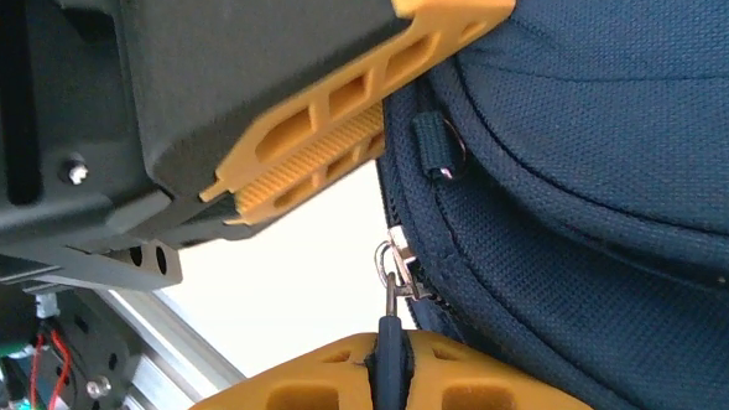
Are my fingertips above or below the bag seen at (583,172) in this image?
below
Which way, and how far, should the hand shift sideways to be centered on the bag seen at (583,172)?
3.1 centimeters right
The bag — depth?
8.0 centimeters
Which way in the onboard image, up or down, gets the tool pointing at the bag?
up
